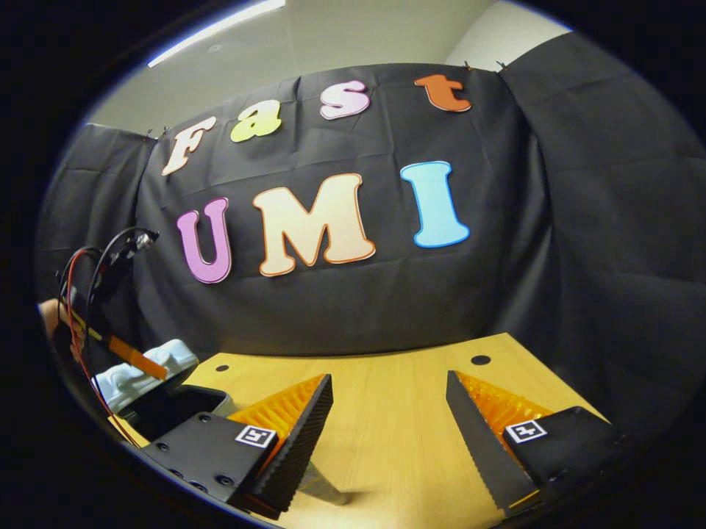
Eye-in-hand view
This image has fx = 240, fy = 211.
farther target (the point at (485, 175), the point at (560, 393)): The point at (485, 175).
the point at (457, 269) → the point at (337, 402) length: 527 millimetres.
depth reading for the point at (255, 300): 725 millimetres.
the point at (457, 269) depth: 637 millimetres.
